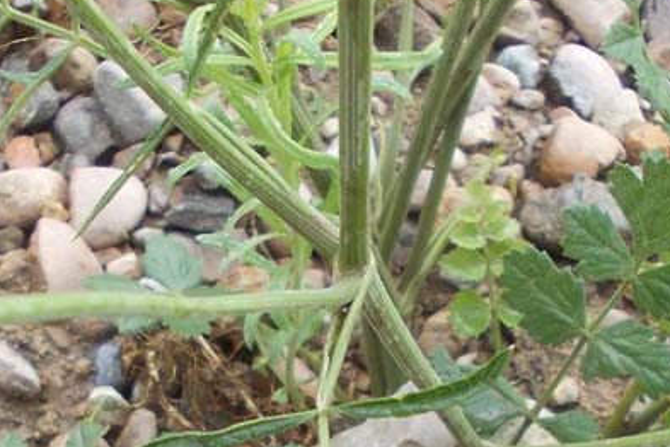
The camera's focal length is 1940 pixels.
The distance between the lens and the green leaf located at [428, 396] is 0.465 m.
